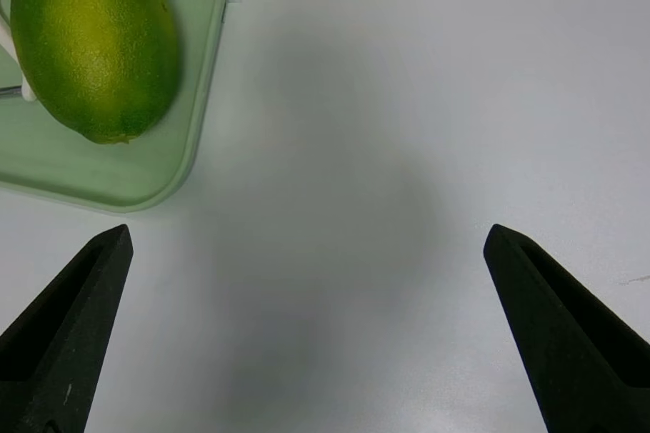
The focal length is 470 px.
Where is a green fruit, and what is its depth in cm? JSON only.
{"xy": [96, 45], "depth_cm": 17.2}
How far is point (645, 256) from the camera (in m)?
0.184
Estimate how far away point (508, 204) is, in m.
0.195
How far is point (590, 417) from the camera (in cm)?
7.6
